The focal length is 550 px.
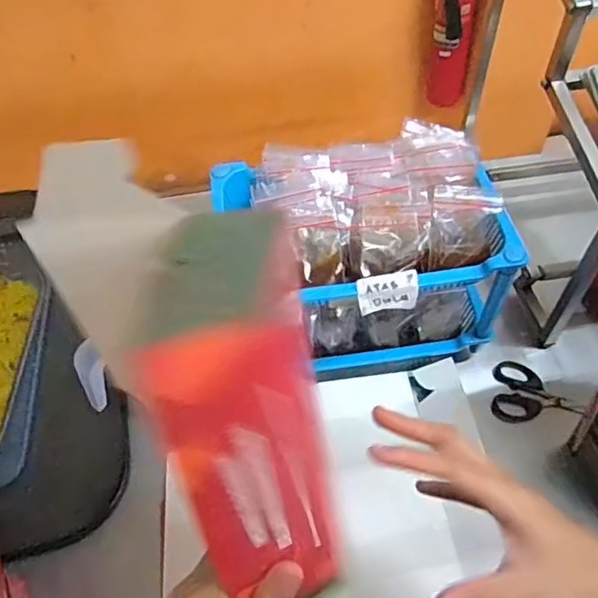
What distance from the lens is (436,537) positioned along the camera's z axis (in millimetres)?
621

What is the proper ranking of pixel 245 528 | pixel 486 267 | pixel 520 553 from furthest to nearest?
pixel 486 267
pixel 520 553
pixel 245 528

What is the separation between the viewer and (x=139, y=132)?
1.808m

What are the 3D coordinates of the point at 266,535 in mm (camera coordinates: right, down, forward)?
(-16, 113, 269)

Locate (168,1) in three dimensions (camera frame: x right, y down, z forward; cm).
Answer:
(-36.9, -84.5, 154.0)

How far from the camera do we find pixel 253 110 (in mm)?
1815

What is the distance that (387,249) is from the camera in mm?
566

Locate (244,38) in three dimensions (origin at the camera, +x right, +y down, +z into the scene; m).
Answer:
(-0.165, -0.794, 1.658)

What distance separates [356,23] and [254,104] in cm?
41.3

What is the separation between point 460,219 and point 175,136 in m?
1.490

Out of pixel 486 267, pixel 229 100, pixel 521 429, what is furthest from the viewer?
pixel 229 100

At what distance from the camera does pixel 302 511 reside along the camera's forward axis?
0.276 m

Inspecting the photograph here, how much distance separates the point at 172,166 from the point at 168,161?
20 mm

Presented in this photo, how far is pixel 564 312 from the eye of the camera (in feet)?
2.066

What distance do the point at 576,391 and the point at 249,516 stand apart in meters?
0.506

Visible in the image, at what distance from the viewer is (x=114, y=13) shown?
151.7cm

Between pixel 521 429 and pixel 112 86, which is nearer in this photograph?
pixel 521 429

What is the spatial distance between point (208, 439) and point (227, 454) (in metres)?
0.012

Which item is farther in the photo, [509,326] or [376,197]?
[509,326]

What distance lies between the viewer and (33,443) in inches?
24.55

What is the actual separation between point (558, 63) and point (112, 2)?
1.338 m

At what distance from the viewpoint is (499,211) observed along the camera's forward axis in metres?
0.563

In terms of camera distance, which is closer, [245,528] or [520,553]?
[245,528]
